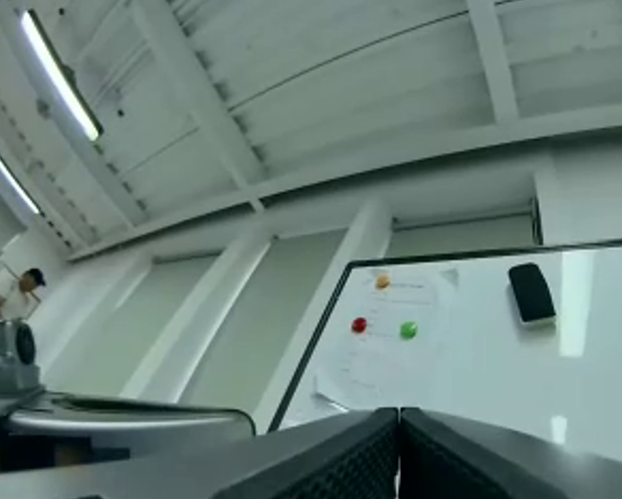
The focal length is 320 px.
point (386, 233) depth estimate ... 1.686 m
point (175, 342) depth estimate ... 1.714 m
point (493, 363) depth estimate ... 0.401 m
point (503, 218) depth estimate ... 1.365 m
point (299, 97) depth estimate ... 1.865 m
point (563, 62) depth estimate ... 1.057 m
